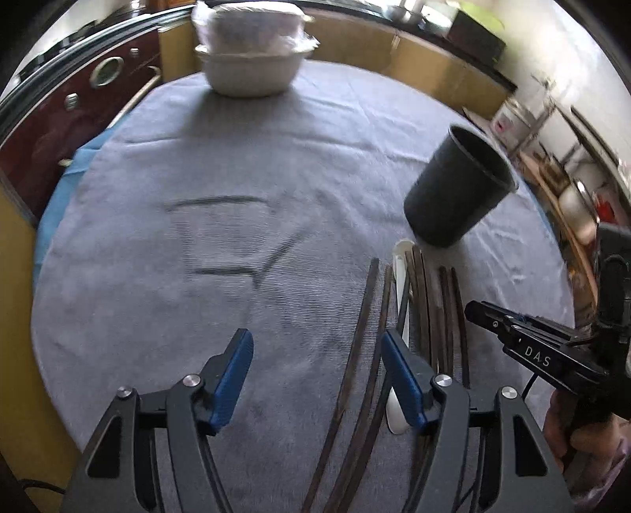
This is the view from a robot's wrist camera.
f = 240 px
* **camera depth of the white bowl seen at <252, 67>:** 23.1 centimetres
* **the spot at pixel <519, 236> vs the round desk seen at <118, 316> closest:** the round desk seen at <118, 316>
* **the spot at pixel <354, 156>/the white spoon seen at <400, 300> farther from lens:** the spot at pixel <354, 156>
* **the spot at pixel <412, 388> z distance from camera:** 7.2 centimetres
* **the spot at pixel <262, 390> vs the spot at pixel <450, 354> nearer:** the spot at pixel <262, 390>
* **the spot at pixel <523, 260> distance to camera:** 26.0 centimetres
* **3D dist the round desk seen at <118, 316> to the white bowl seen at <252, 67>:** 32.8 centimetres
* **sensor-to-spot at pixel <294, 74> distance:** 29.0 centimetres
